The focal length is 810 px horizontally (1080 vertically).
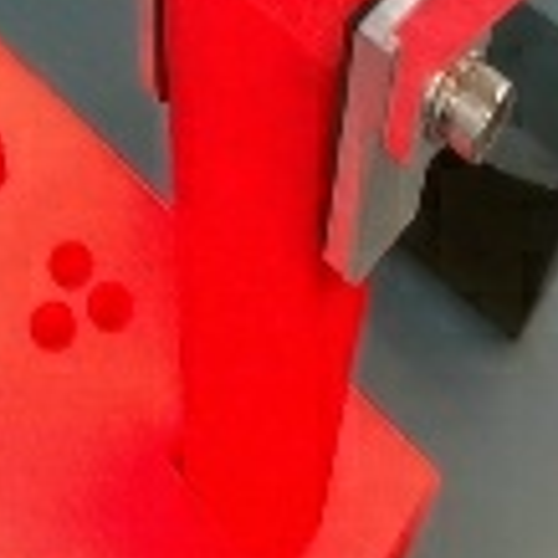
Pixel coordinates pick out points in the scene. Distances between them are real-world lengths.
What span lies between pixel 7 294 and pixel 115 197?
1.90 inches

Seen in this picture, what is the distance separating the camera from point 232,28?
123 millimetres

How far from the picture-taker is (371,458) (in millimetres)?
256

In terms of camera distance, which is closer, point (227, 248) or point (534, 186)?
point (227, 248)

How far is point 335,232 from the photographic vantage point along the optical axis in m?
0.130

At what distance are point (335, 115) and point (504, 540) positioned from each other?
8.36 inches

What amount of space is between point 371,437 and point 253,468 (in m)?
0.073

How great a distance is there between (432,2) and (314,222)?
37 mm

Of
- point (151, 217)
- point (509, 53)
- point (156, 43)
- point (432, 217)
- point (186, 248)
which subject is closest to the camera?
point (156, 43)

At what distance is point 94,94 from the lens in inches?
15.08

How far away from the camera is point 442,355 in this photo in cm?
33.3

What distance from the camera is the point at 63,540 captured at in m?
0.234

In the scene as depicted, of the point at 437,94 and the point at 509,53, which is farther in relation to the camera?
the point at 509,53

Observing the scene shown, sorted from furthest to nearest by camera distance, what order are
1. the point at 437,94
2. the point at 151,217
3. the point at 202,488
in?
the point at 151,217 → the point at 202,488 → the point at 437,94

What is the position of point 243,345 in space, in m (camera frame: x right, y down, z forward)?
(-0.008, 0.010, 0.166)

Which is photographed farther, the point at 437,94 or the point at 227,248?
the point at 227,248

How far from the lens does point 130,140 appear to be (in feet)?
1.218

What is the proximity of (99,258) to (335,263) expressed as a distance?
164 mm

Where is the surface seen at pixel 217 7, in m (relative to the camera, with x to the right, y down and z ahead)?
(-0.010, -0.031, 0.123)

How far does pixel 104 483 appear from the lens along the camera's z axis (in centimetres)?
24.3

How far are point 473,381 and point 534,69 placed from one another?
125mm

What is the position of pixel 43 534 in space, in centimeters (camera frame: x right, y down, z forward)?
(-7.0, 5.7, 23.4)

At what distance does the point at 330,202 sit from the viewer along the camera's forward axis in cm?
13.3
